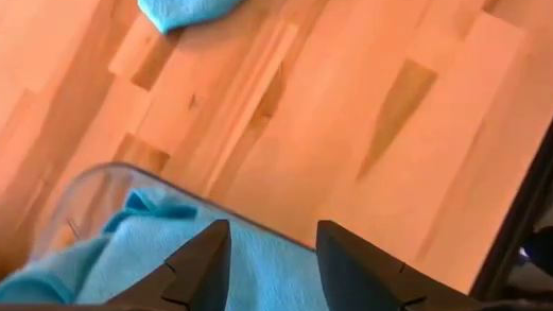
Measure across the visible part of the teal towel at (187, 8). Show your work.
True size ≈ 8.0 cm
Endpoints: (140, 8), (232, 8)
Apparent size = 232 - 140 = 92 px
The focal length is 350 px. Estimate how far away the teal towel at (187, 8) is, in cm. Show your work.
Distance = focal length · true size / apparent size = 350 · 8.0 / 92 = 30.4 cm
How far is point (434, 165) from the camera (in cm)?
29.1
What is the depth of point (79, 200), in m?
0.295
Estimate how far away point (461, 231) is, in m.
0.287
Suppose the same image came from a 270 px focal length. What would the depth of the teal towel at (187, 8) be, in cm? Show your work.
Distance = focal length · true size / apparent size = 270 · 8.0 / 92 = 23.5 cm
